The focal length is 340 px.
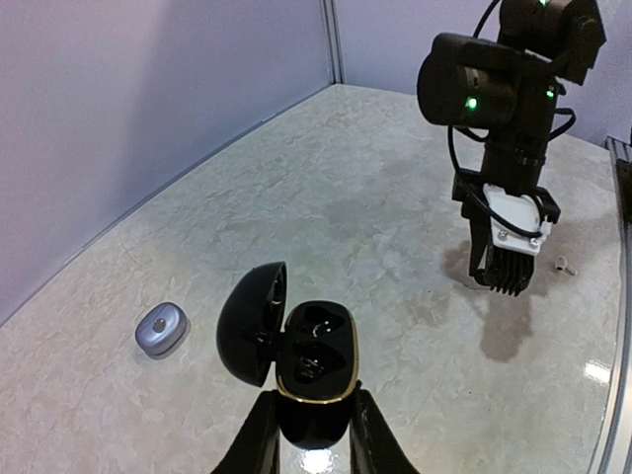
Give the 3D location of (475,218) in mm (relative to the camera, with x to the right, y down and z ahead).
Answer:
(142, -12, 270)

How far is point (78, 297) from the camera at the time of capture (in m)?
0.400

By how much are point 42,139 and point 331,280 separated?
47.8 cm

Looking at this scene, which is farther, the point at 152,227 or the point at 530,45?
the point at 152,227

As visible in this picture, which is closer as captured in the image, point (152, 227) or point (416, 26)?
point (152, 227)

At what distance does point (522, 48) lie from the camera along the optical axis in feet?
0.683

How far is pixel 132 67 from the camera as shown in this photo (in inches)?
18.40

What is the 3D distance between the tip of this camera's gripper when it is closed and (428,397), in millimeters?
213

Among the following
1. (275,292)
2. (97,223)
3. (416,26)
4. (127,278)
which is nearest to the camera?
(275,292)

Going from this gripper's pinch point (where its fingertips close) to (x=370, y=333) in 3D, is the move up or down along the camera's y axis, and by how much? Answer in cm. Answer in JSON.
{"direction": "down", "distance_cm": 4.6}

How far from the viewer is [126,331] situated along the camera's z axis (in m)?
0.351

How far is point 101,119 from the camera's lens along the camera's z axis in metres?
0.461

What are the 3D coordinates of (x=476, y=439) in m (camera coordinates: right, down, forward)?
(0.136, 0.172, 0.220)

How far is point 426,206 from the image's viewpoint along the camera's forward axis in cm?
43.9

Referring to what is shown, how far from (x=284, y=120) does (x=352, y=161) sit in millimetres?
238

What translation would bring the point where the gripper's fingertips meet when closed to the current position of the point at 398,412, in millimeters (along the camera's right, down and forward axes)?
(73, 101, 161)

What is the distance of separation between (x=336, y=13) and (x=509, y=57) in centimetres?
75.4

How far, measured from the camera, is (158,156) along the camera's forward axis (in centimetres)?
57.6

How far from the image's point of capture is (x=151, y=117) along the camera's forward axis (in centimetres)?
53.5

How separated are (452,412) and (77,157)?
0.611 m

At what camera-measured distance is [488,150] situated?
0.854ft

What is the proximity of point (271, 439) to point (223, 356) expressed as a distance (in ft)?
0.083

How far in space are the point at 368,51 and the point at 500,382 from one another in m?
0.828

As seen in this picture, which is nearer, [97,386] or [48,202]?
[97,386]

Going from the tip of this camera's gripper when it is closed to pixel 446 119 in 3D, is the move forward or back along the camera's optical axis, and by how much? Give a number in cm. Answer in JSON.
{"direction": "forward", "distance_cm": 12.2}

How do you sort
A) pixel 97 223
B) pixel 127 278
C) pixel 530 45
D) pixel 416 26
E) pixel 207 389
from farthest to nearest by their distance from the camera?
pixel 416 26 → pixel 97 223 → pixel 127 278 → pixel 207 389 → pixel 530 45

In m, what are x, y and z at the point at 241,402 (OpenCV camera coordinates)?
(-0.066, 0.156, 0.278)
